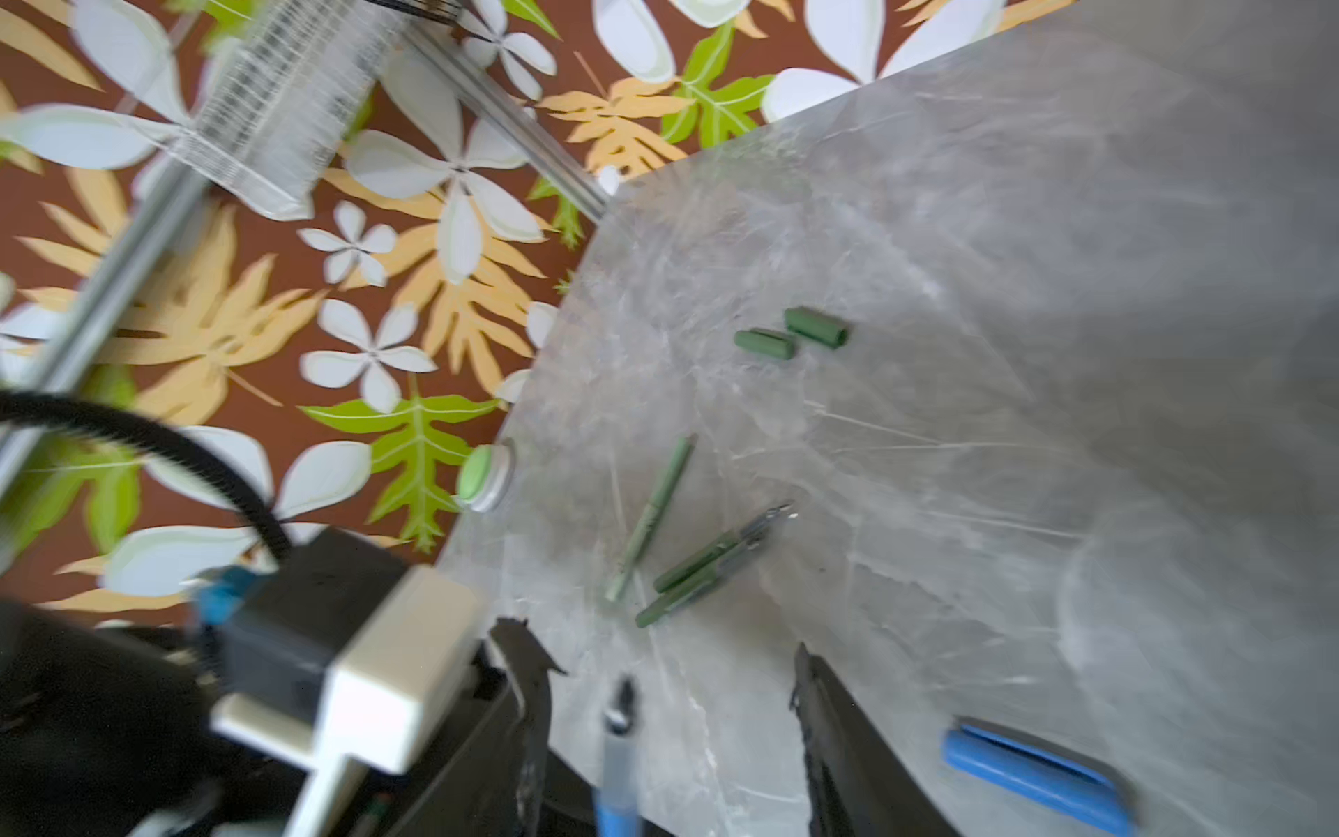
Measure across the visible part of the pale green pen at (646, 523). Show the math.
Real size ≈ 14.4 cm
Edge pixels: (609, 600), (690, 435)
Size in the image = √((690 − 609)² + (600 − 435)²) = 184 px
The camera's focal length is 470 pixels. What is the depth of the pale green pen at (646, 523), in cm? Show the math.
Depth = focal length × real size ÷ size in the image = 470 × 14.4 ÷ 184 = 36.8 cm
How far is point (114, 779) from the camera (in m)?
0.130
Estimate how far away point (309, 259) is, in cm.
57.6
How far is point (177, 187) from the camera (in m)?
0.484
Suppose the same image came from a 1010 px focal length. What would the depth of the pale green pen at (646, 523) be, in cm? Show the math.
Depth = focal length × real size ÷ size in the image = 1010 × 14.4 ÷ 184 = 79.0 cm
